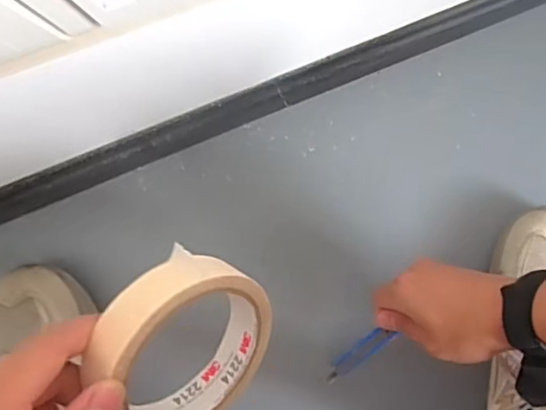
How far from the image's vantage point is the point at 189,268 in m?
0.31

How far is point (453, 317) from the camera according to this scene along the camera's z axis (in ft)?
1.36

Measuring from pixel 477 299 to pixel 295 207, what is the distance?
0.24 meters

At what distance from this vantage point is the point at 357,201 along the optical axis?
58.1cm

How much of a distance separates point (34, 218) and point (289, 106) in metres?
0.27

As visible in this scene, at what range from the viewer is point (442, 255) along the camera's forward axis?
0.58 metres

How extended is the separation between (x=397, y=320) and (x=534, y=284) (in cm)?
13.3

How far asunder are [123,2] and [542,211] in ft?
1.36

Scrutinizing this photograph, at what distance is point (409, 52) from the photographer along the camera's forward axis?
0.53m

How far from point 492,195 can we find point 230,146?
0.890 ft

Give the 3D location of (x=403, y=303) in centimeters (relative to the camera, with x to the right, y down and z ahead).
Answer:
(10.4, 7.6, 44.6)

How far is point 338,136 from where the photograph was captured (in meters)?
0.58

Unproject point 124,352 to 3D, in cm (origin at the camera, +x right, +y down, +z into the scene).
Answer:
(-6.2, 6.6, 29.0)

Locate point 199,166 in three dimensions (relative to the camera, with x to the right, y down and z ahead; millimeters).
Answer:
(-66, -40, 609)

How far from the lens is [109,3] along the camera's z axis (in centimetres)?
25.7

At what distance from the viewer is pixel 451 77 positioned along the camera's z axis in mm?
570

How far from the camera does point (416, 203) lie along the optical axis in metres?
0.57
